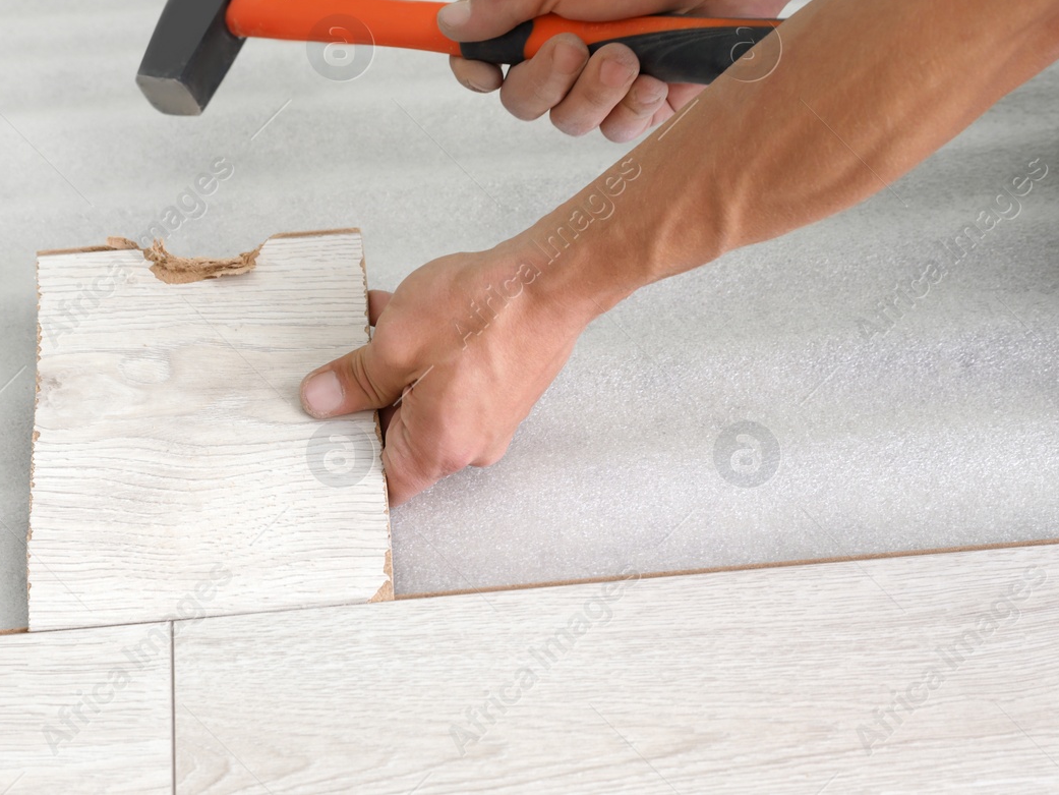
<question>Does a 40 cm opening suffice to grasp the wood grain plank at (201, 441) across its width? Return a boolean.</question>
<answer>True</answer>
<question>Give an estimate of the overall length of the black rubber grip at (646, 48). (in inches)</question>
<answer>5.7 in</answer>
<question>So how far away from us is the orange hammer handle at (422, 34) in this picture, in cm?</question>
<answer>80.0 cm</answer>
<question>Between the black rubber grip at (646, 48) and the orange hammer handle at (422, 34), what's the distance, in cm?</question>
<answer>11.4 cm</answer>
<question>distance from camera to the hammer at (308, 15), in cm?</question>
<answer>78.8 cm</answer>
